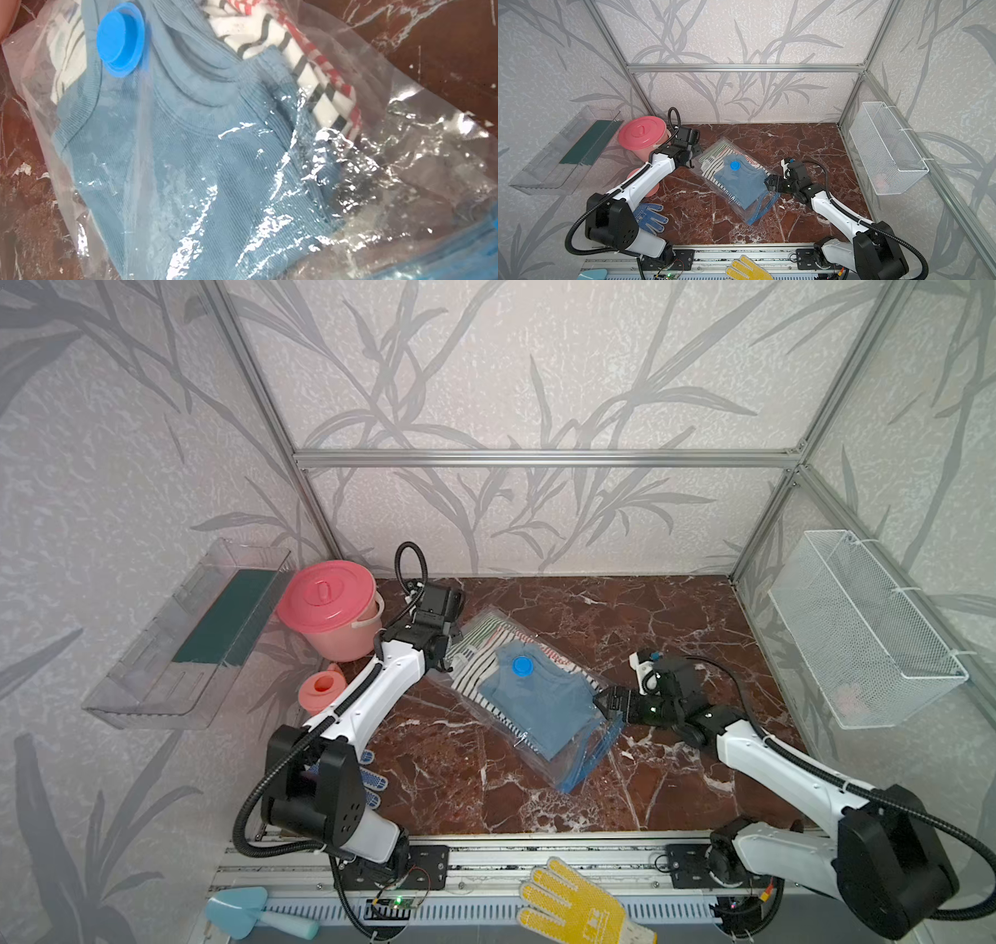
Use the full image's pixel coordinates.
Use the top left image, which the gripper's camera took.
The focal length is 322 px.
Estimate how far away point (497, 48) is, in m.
0.16
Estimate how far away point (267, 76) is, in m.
0.18
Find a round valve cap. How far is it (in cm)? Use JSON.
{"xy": [120, 40], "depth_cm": 22.4}
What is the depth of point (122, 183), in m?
0.25
